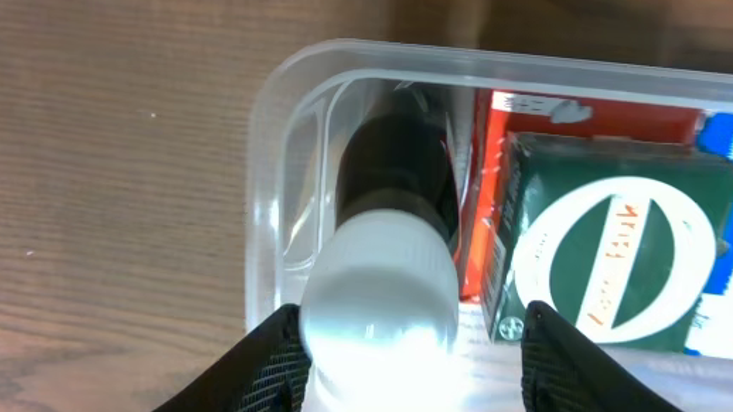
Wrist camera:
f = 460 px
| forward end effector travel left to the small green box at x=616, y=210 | 3.9 centimetres. |
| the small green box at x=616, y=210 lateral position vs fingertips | Right: 6.0 centimetres. |
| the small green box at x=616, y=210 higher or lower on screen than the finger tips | Higher. |
